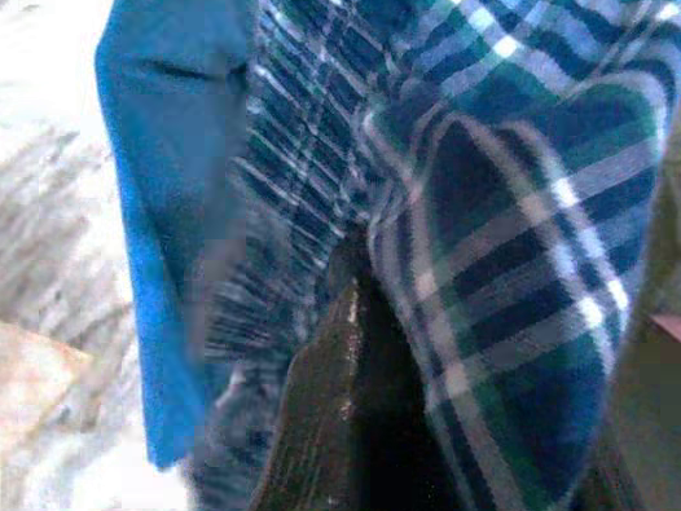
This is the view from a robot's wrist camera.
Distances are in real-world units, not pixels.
how far apart the point at (506,225) and the point at (104,324)
Roughly is fine. Answer in a sentence.
The 3D distance between the point at (506,225) and the point at (104,324) comes to 41 in.
Where along the depth axis is the point at (488,44), counting from the camera? Roughly is fine. Answer in a sentence.
The picture puts the point at (488,44) at a depth of 3 in.
Distance, the point at (488,44) to the point at (21,321)? Roughly is fine. Answer in a sentence.
Measured point to point, the point at (488,44) and the point at (21,321) are 43 in apart.
